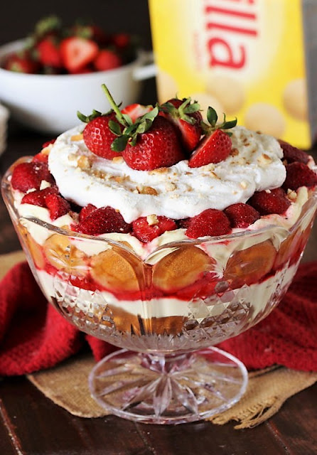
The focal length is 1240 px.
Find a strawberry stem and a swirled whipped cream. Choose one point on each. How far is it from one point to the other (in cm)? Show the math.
Strawberry stem: at (114, 106), depth ≈ 79.0 cm
Swirled whipped cream: at (165, 181), depth ≈ 77.7 cm
Offset across the image ≈ 5.8 cm
Depth offset = 79.0 − 77.7 = 1.3 cm
Total distance = √(offset across the image² + depth offset²) = √(5.8² + 1.3²) = 5.9 cm
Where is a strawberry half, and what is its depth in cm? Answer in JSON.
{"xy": [212, 141], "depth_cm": 78.3}
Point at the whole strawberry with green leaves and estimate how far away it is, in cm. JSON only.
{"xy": [144, 138], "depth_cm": 77.8}
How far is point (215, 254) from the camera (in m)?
0.740
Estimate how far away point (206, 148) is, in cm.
78.2
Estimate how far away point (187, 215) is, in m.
0.757
